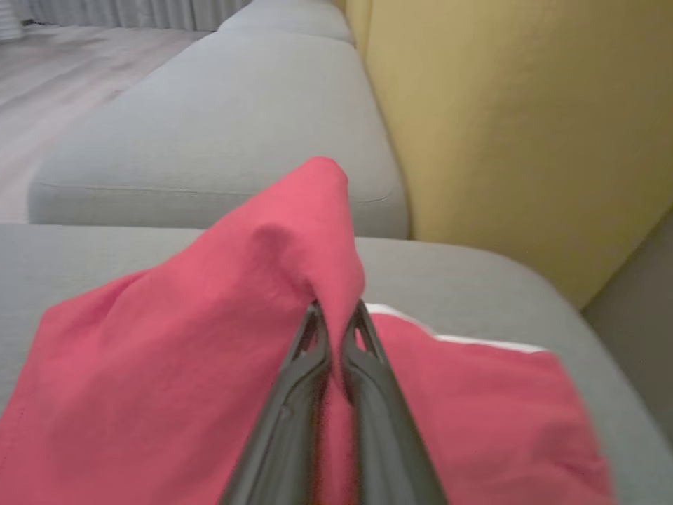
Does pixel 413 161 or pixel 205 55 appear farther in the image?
pixel 205 55

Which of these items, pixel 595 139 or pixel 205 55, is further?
pixel 205 55

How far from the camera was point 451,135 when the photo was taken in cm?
43.4

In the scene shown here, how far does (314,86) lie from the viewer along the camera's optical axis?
75.8 centimetres

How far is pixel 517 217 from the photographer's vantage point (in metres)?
0.422

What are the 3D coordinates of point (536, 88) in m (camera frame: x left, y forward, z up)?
(-0.193, 0.342, 0.158)

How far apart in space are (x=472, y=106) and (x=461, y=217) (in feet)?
0.417

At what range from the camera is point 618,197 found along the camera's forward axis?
0.407m

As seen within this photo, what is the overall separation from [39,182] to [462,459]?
578 millimetres

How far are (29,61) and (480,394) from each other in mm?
2878

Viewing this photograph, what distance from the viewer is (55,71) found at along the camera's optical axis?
1.889 m

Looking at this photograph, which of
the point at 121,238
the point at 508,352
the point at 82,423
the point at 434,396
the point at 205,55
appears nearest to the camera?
the point at 82,423

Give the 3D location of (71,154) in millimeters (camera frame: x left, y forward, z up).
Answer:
(371, 481, 137)

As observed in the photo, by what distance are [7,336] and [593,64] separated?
0.517 m

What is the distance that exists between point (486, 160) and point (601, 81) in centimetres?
12.0

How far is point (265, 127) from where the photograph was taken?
1.846 ft

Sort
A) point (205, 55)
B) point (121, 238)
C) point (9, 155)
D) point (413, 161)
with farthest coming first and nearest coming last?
point (9, 155) > point (205, 55) > point (413, 161) > point (121, 238)

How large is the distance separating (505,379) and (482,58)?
1.113 ft

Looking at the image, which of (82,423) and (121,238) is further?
(121,238)

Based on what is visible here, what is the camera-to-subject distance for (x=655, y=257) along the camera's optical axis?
451 mm

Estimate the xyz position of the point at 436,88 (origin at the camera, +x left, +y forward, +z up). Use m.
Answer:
(-0.136, 0.487, 0.223)

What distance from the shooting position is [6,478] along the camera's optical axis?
0.138 meters

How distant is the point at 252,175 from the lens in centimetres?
47.6
